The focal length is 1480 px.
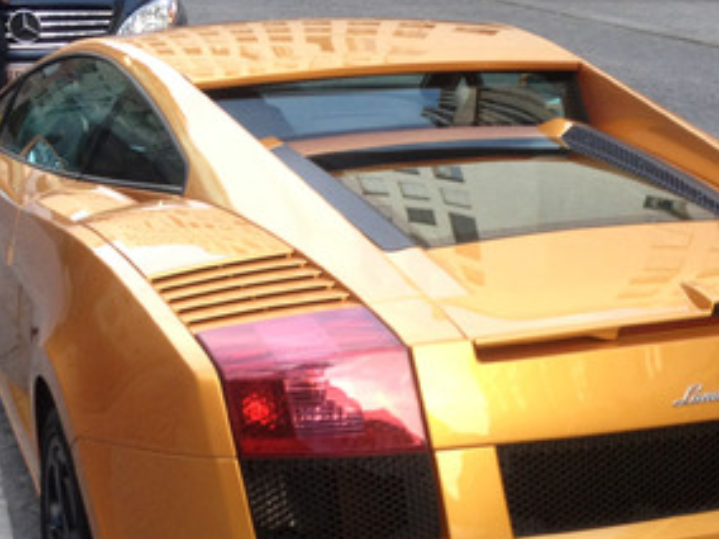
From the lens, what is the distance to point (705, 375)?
247cm

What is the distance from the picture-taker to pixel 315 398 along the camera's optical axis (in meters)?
2.38

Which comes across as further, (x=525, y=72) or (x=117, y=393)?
(x=525, y=72)

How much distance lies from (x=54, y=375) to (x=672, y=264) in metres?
1.26

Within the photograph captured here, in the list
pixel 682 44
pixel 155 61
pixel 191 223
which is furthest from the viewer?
pixel 682 44

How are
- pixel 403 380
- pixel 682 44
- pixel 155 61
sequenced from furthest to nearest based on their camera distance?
1. pixel 682 44
2. pixel 155 61
3. pixel 403 380

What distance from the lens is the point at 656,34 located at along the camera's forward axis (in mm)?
17391

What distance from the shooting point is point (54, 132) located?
4161mm

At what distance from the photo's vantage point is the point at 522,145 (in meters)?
3.61

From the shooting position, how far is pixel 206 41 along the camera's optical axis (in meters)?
3.92

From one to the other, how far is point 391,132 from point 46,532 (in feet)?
4.01

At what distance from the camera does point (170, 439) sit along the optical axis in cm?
249

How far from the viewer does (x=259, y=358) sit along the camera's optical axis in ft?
7.93

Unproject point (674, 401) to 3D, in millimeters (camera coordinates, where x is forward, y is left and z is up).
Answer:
(2448, -524, -219)

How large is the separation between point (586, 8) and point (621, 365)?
61.3ft

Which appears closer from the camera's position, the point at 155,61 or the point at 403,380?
the point at 403,380

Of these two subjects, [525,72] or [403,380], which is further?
[525,72]

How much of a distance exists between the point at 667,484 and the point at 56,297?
4.56 feet

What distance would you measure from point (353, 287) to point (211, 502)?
1.49ft

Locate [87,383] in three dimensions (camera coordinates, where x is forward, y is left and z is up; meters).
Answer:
(2.83, 0.51, -0.22)

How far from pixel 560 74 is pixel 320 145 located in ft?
3.03

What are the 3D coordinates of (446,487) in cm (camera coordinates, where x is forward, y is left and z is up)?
(237, -14, -35)

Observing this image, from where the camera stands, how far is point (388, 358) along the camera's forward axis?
2.40 m
